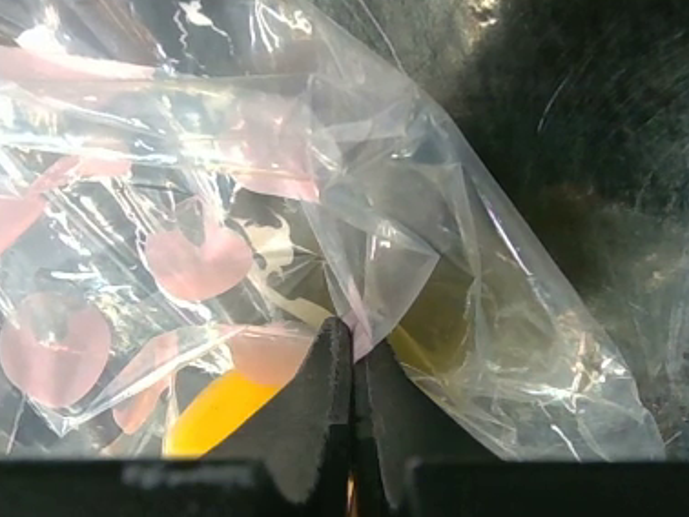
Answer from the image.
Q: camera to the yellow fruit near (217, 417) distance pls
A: I'd estimate 15.2 centimetres.
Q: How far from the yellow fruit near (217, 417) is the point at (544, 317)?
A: Roughly 7.1 centimetres.
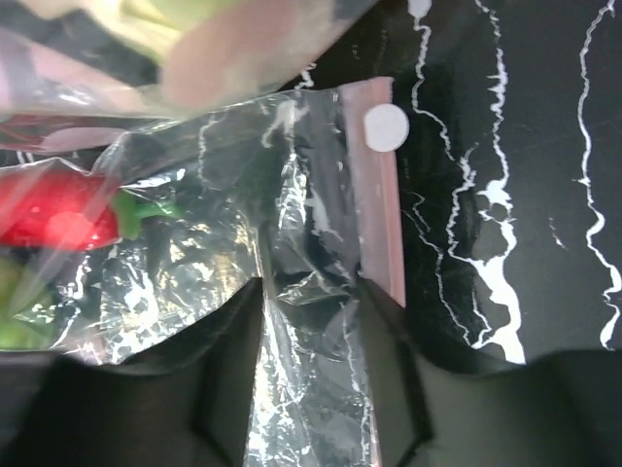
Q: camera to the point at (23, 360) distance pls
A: I'd estimate 3.3 centimetres.
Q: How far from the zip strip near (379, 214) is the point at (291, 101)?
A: Roughly 5.3 centimetres.
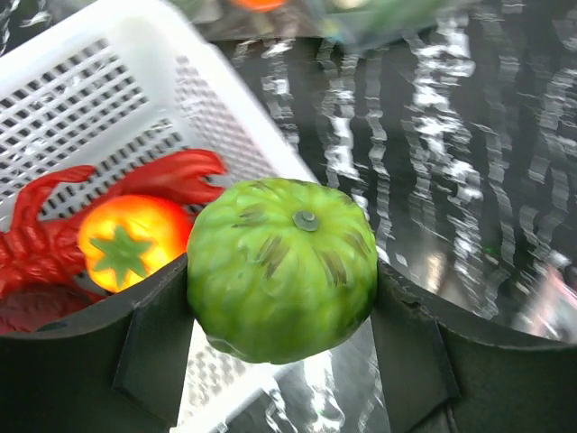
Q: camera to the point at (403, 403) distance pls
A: I'd estimate 10.6 centimetres.
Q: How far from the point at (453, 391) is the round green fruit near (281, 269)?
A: Roughly 5.5 centimetres.
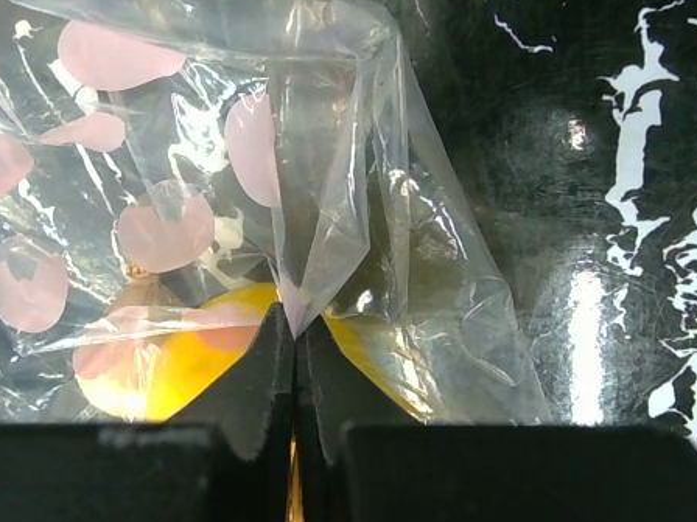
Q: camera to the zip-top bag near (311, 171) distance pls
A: I'd estimate 15.6 centimetres.
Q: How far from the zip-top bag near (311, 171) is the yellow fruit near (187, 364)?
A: Roughly 5.9 centimetres.
